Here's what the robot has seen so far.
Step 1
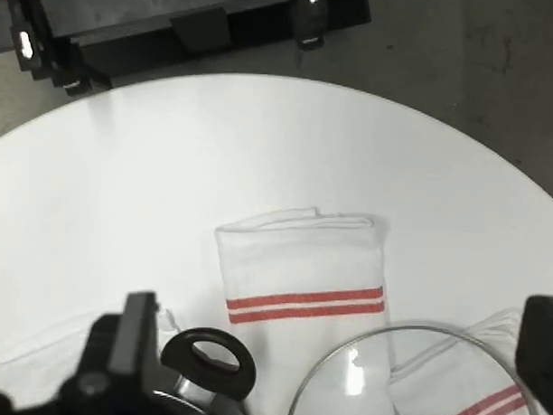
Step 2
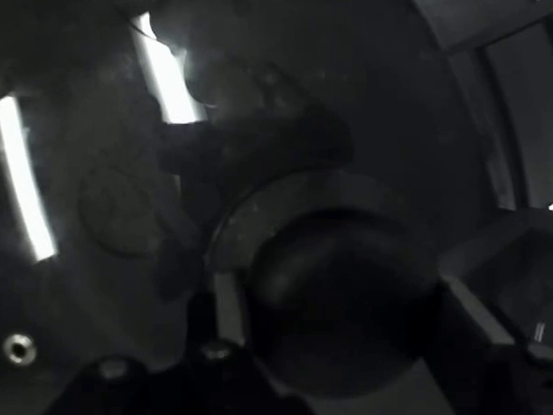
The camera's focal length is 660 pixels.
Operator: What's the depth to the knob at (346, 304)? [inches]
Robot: Roughly 6.2 in.
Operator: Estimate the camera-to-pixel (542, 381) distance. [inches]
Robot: Roughly 4.8 in.
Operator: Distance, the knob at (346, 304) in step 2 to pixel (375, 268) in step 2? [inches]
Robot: About 0.4 in, straight-line.
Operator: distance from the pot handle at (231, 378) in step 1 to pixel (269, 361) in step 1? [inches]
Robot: Estimated: 4.4 in.
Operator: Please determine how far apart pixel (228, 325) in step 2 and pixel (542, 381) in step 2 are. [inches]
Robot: Roughly 2.4 in.
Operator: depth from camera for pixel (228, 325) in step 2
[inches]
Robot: About 5.5 in from the camera.
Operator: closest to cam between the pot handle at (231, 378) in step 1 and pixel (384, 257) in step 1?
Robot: The pot handle at (231, 378) in step 1 sits closer.
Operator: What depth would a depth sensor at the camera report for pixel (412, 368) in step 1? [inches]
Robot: Roughly 26.2 in from the viewpoint.
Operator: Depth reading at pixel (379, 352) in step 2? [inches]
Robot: Looks like 6.3 in.
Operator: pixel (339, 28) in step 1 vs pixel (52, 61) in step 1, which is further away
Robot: It would be pixel (339, 28) in step 1.
